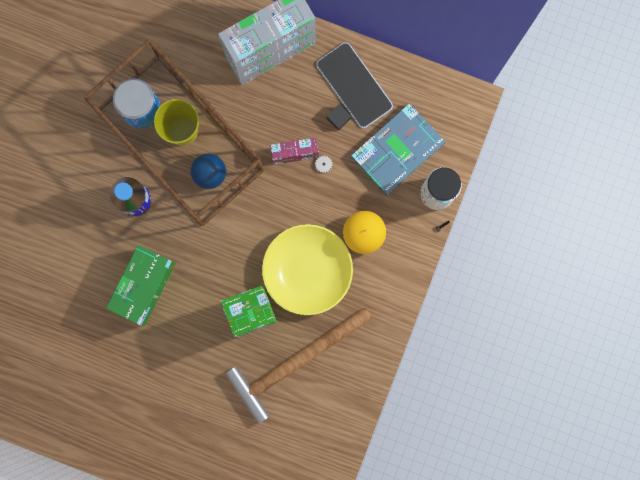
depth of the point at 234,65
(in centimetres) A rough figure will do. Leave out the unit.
228
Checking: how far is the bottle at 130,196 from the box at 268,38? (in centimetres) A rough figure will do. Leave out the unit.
37
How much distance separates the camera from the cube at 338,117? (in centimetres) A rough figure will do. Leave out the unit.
238
